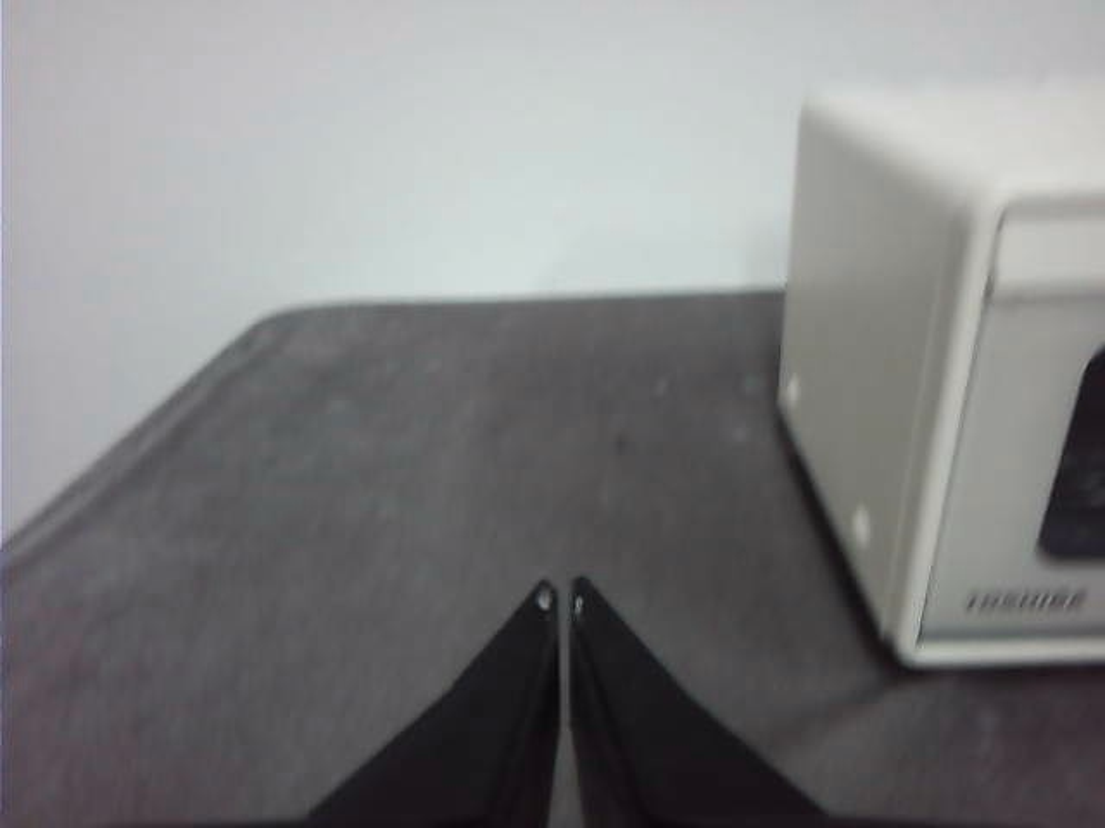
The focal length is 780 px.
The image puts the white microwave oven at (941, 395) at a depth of 24.0 cm.
